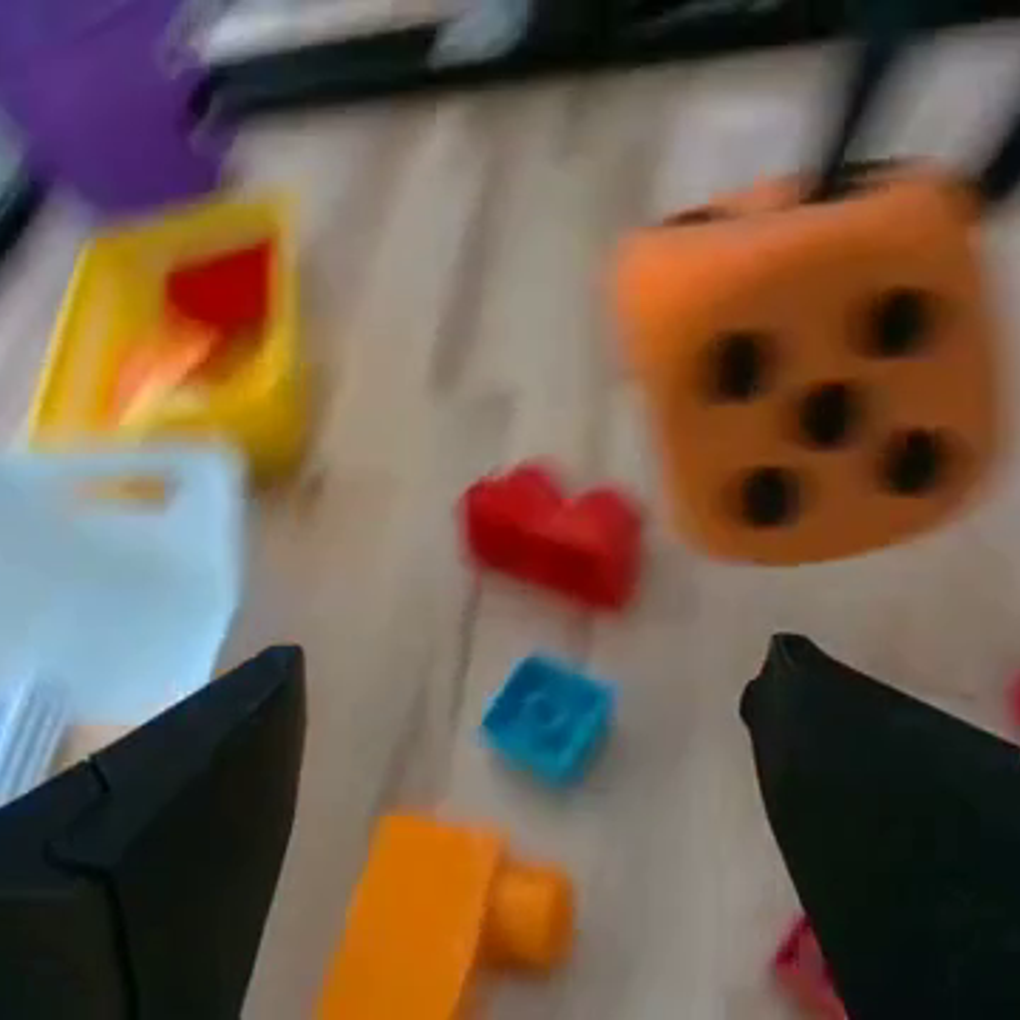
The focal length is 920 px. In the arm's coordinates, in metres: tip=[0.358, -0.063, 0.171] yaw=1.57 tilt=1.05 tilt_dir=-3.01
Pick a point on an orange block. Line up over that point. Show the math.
Orange block: pixel (437, 922)
Spot straight below the gripper: (633, 1009)
Error right in the picture: about -0.048 m
Error up in the picture: about 0.017 m
Picture right, in the arm's axes = (cos(yaw), sin(yaw)) = (cos(1.57), sin(1.57)) = (0.001, 1.000)
Picture up, in the arm's axes = (-sin(yaw), cos(yaw)) = (-1.000, 0.001)
Move = error right * picture right + error up * picture up = -0.048 * (0.001, 1.000) + 0.017 * (-1.000, 0.001) = (-0.017, -0.048) m
Target = tip + move = (0.358, -0.063) + (-0.017, -0.048) = (0.341, -0.111) m
Length of the move = sqrt((-0.017)^2 + (-0.048)^2) = 0.051 m
Lined up before moving (within 0.02 m)? 0.051 >= 0.02, so no
